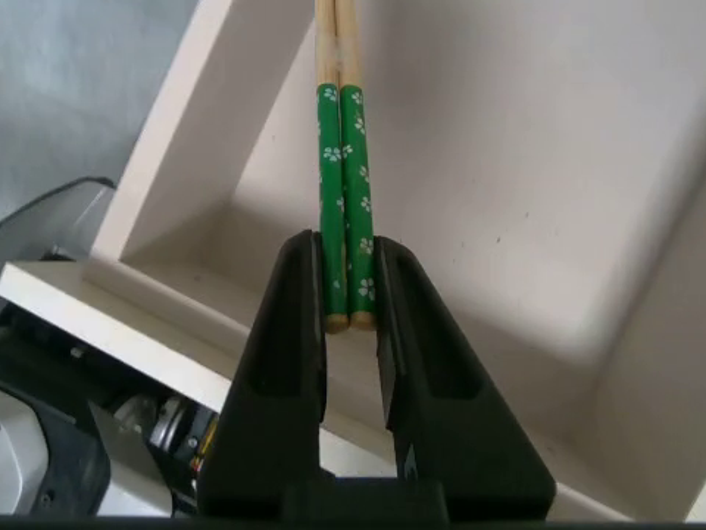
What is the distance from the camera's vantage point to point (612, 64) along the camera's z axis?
1.265ft

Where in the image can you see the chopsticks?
[339, 175]

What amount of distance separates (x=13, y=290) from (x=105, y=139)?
2.134ft

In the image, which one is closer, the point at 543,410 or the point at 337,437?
the point at 337,437

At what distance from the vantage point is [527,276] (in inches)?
15.77

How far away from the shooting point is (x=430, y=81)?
399 millimetres

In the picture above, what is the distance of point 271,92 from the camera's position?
375 millimetres

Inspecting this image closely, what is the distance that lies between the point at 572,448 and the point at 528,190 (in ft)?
0.66

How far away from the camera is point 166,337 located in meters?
0.24

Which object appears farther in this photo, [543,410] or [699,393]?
[543,410]

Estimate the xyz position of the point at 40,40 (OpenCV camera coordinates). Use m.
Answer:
(-0.547, -0.394, 0.780)

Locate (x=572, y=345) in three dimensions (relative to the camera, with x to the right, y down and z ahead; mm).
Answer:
(172, 63, 392)

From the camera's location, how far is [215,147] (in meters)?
0.33

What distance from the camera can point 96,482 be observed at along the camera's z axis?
0.980 ft

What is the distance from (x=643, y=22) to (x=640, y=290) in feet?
0.65

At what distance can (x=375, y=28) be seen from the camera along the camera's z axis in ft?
1.30

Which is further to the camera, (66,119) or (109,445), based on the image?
(66,119)

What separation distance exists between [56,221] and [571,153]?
0.55 m
